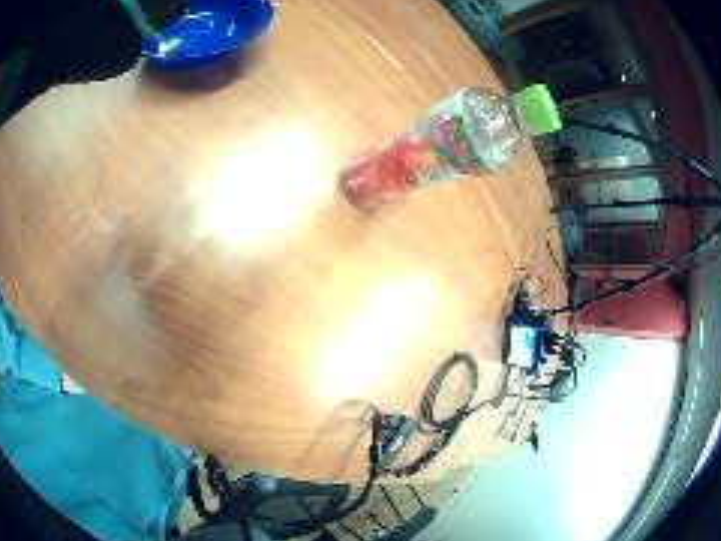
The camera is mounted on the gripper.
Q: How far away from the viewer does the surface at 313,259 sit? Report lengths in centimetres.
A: 23.3 cm
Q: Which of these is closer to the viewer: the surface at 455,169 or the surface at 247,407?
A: the surface at 455,169
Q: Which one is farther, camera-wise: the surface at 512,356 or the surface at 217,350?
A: the surface at 512,356
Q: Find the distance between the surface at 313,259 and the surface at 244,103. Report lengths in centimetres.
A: 18.4 cm
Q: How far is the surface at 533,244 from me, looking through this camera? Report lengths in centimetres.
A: 58.9 cm
